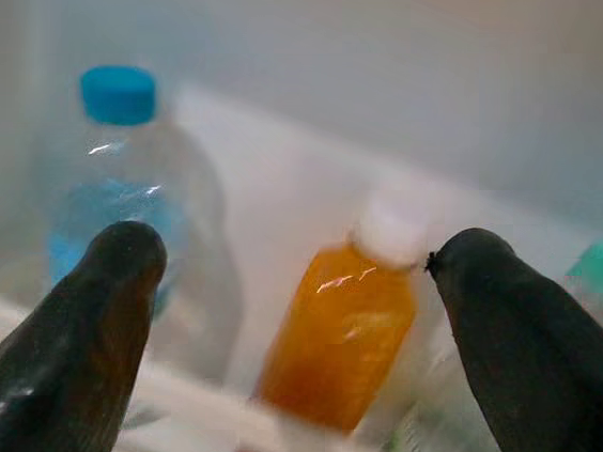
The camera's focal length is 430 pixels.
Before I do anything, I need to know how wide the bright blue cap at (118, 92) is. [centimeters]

2.9 centimeters

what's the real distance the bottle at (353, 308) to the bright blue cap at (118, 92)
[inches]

5.0 inches

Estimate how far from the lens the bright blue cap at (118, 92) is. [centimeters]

17.1 centimeters

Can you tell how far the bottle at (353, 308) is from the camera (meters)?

0.168 meters

